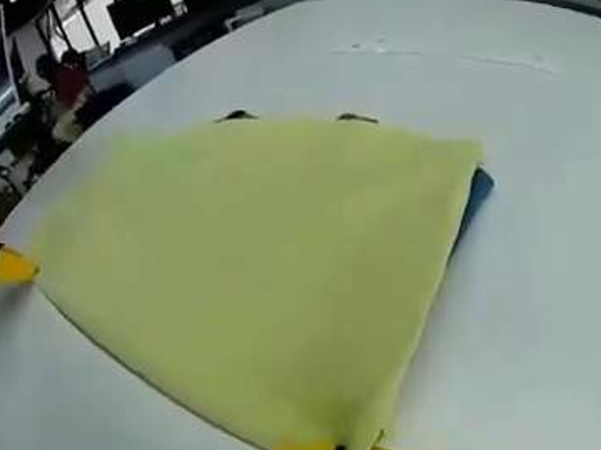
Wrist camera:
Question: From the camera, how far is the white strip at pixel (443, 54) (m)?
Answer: 0.36 metres

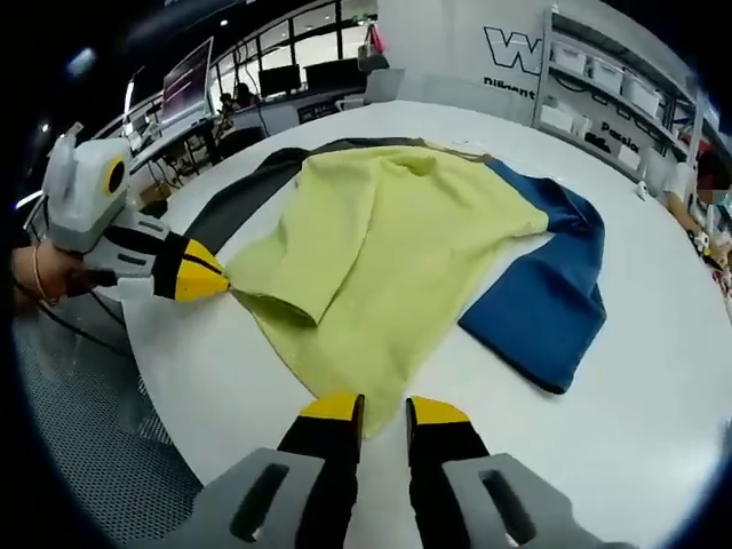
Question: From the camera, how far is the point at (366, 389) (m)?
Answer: 0.12 metres

